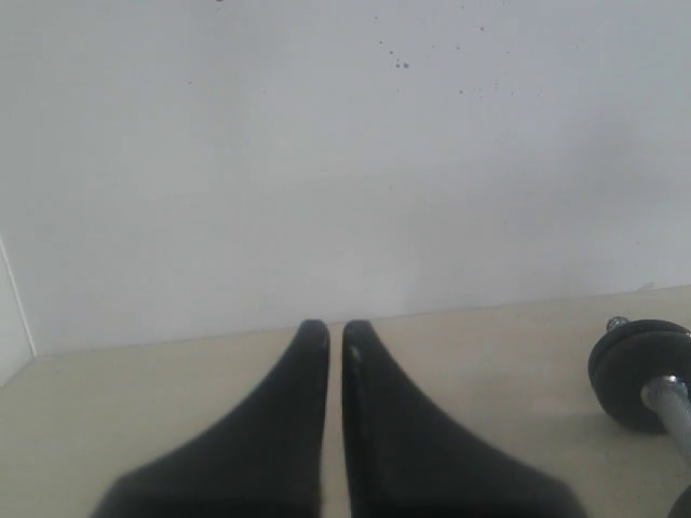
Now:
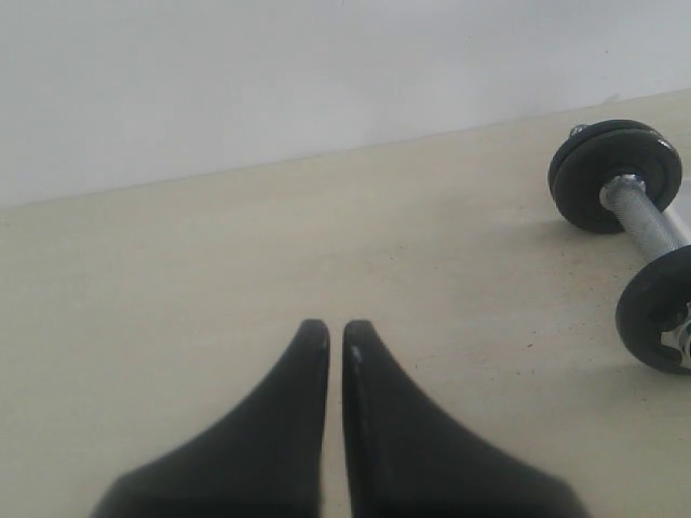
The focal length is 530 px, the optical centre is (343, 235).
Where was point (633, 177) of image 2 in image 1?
[673, 379]
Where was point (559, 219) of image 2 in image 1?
[601, 414]
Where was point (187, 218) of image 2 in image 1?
[226, 374]
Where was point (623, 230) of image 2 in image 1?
[667, 433]
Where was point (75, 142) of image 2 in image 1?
[134, 293]
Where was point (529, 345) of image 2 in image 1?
out of view
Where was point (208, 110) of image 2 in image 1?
[260, 271]
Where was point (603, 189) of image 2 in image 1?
[644, 388]
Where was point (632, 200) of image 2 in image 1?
[674, 403]
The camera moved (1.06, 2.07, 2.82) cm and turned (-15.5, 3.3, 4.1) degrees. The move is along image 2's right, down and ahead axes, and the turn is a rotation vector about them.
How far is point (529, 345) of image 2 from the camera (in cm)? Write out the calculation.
Match in image 1: out of view, so can't triangulate
Depth ≈ 34.6 cm
